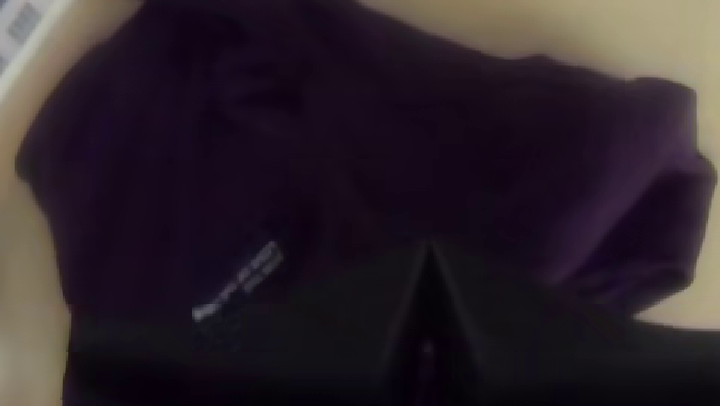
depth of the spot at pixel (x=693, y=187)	0.236 m.
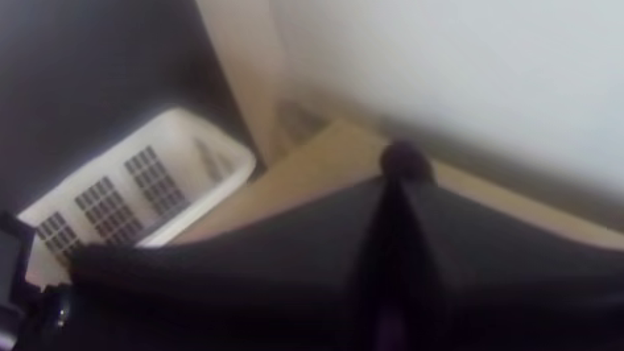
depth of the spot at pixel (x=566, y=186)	0.596 m.
